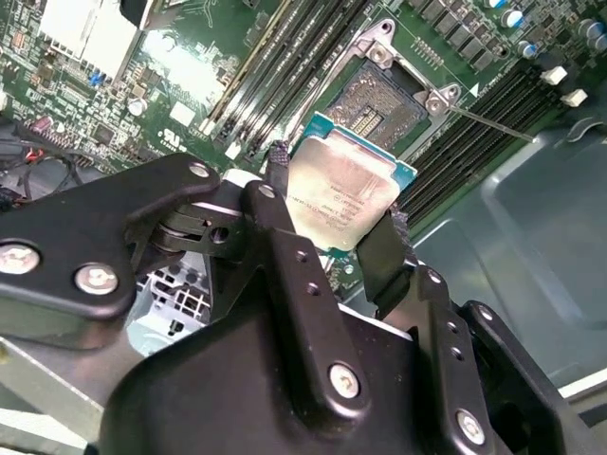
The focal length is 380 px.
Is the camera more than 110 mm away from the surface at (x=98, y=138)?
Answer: Yes.
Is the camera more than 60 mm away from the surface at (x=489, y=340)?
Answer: Yes.
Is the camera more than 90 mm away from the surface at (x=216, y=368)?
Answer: No.
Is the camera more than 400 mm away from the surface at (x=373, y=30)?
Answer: No.
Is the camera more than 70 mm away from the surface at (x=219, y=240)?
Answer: Yes.
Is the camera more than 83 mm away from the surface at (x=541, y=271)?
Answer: Yes.
